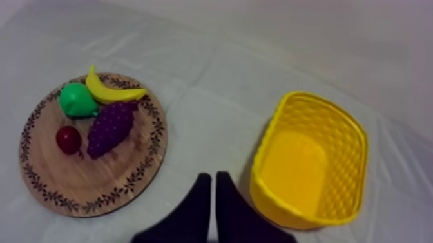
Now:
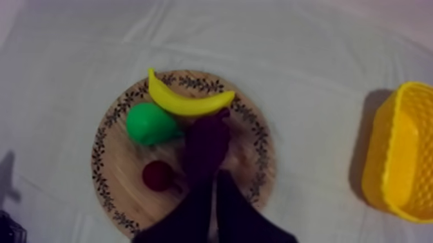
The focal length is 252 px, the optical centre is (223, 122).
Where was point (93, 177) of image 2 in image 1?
[22, 133]
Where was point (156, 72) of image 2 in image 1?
[96, 70]
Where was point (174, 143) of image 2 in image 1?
[90, 122]
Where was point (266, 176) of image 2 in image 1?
[153, 161]
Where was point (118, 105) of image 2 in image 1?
[62, 88]
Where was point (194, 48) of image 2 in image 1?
[130, 63]
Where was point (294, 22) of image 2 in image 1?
[215, 57]
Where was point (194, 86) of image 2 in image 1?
[119, 86]
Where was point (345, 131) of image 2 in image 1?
[240, 143]
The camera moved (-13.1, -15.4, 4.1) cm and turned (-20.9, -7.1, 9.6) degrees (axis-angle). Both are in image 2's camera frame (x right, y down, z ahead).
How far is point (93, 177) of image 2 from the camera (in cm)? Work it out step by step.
In image 1: (22, 133)
Lens distortion: too large to triangulate
Depth by eye ≈ 37.8 cm
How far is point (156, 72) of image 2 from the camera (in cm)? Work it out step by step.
In image 1: (96, 70)
Lens distortion: too large to triangulate
Depth by eye ≈ 42.4 cm
